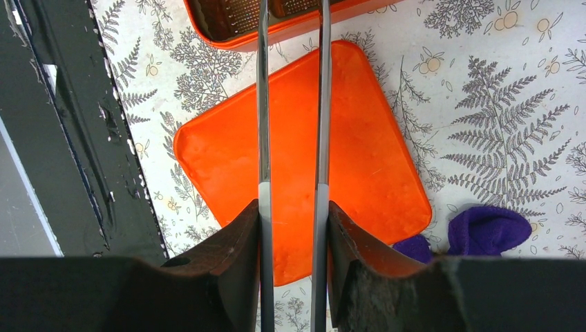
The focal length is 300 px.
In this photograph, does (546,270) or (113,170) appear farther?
(113,170)

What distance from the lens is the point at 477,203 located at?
0.269m

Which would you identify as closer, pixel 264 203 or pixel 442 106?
pixel 264 203

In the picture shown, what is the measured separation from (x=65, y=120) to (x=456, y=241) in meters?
0.369

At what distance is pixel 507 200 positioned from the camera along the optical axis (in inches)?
10.45

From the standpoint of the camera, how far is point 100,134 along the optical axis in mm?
278

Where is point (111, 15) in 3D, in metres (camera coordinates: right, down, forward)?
(-0.152, -0.127, 0.243)

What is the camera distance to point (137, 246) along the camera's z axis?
0.316 meters

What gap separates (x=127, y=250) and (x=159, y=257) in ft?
0.116

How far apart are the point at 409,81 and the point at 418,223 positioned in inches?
4.90

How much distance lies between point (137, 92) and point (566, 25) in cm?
34.5

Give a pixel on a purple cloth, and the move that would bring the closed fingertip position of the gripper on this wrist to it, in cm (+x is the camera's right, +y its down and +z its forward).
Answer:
(484, 229), offset (16.6, 3.4, 11.0)

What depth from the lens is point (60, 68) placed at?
261 millimetres

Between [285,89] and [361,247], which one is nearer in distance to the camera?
[361,247]

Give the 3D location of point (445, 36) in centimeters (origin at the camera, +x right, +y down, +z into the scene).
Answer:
(11.5, -10.2, 22.7)

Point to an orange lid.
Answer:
[360,173]

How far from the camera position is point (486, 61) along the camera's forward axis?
0.757 feet

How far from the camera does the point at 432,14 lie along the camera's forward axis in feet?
0.733

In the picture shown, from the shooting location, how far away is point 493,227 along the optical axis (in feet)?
0.850
